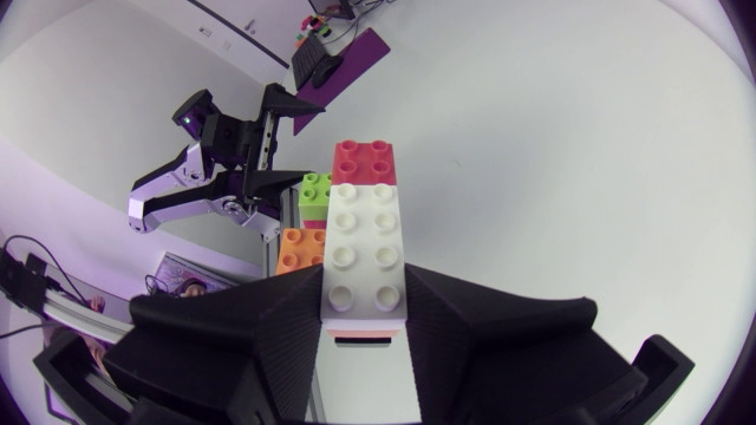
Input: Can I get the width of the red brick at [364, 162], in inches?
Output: It's about 1.2 inches across.
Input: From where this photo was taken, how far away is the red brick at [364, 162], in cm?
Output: About 13.8 centimetres from the camera.
